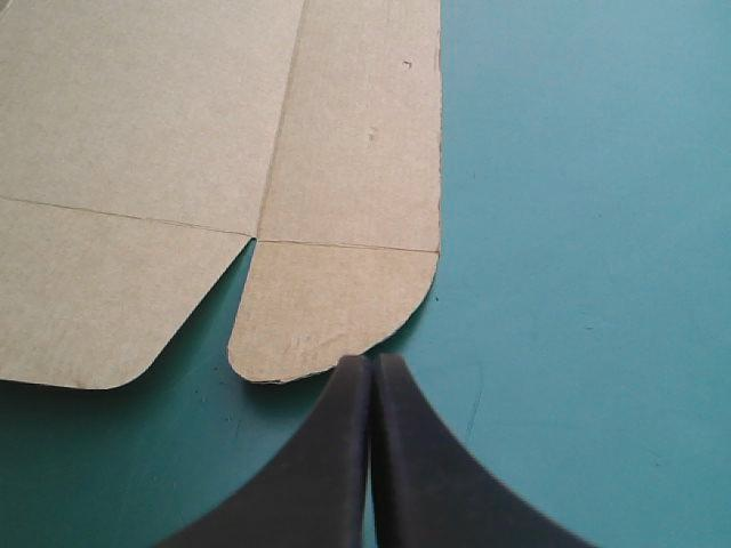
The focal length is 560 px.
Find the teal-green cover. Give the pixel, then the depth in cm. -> [572, 227], 28.8 centimeters
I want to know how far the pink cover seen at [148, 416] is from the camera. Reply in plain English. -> I don't see a pink cover.
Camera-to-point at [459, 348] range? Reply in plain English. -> I'd estimate 25.7 centimeters.
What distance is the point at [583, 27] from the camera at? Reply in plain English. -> Around 37.5 centimeters.
